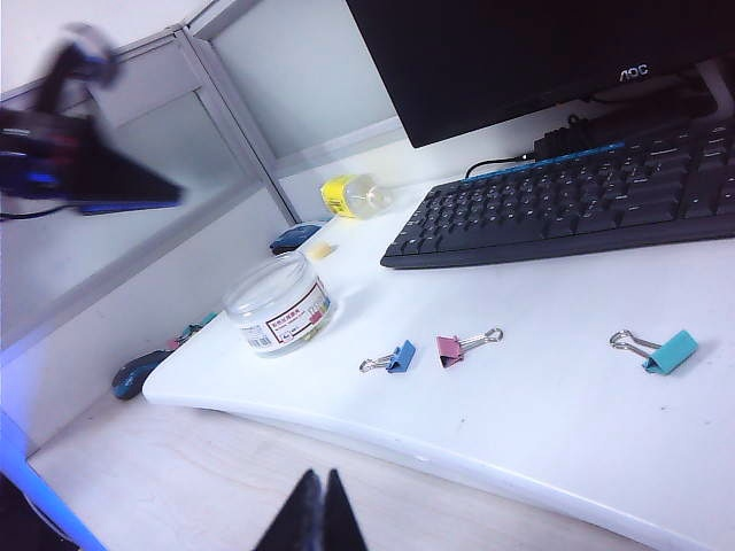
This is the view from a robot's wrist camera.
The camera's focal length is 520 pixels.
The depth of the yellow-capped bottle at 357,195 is 742 mm.
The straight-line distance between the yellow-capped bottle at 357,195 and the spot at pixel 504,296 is 371 mm.
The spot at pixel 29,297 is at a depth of 756 mm.
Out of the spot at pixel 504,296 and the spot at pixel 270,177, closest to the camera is the spot at pixel 504,296.
